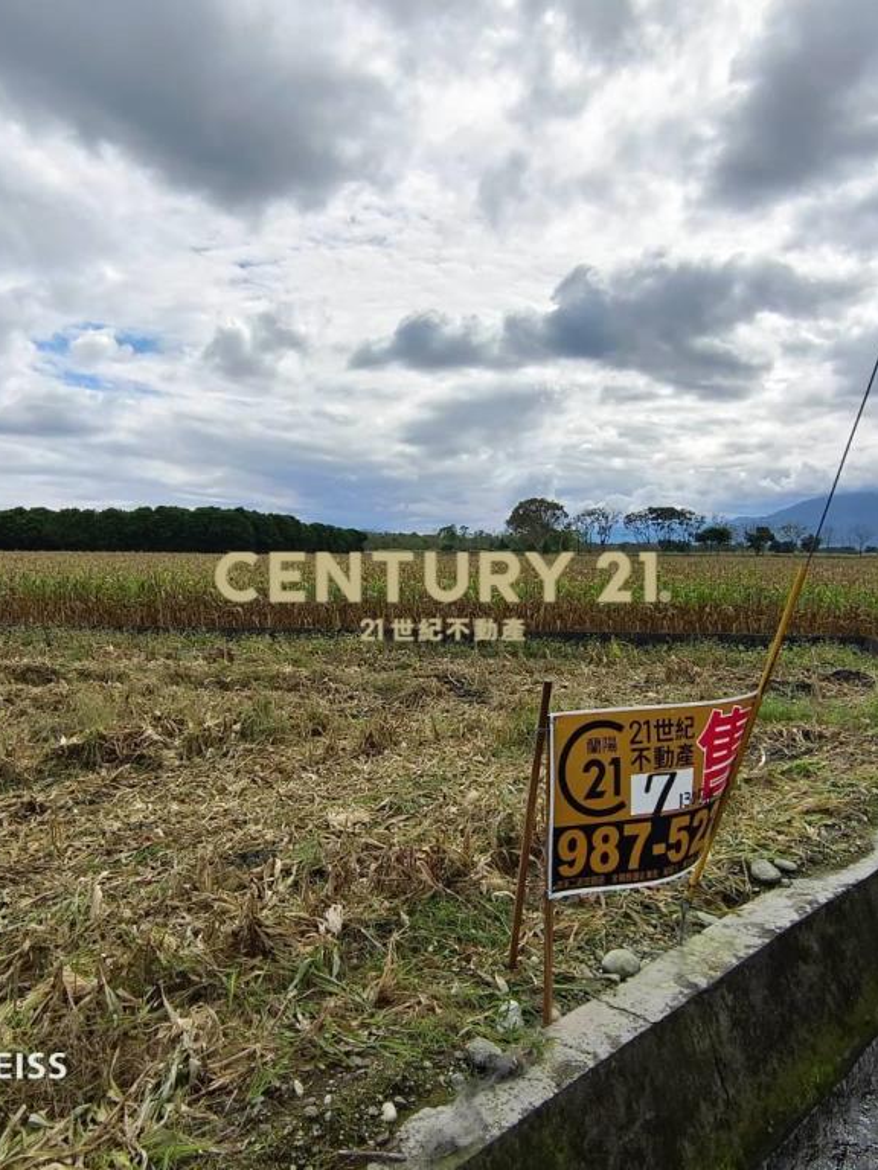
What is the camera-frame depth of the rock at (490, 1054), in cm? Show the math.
Edges: (464, 1046), (514, 1072)
Physical size parallel to the image plane ≈ 15.1 cm
Size in the image = √((514 - 464)² + (1072 - 1046)²) = 56 px
Focal length ≈ 740 px
Distance from the camera = focal length × physical size / size in the image = 740 × 15.1 / 56 = 199.5 cm
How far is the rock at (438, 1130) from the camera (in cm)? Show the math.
Edges: (398, 1150), (485, 1119)
Physical size parallel to the image plane ≈ 21.7 cm
Size in the image = √((485 - 398)² + (1150 - 1119)²) = 92 px
Distance from the camera = focal length × physical size / size in the image = 740 × 21.7 / 92 = 174.5 cm
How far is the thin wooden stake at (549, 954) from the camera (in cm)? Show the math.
Edges: (549, 899), (547, 1027)
Physical size parallel to the image plane ≈ 36.5 cm
Size in the image = √((549 - 547)² + (1027 - 899)²) = 128 px
Distance from the camera = focal length × physical size / size in the image = 740 × 36.5 / 128 = 211.0 cm
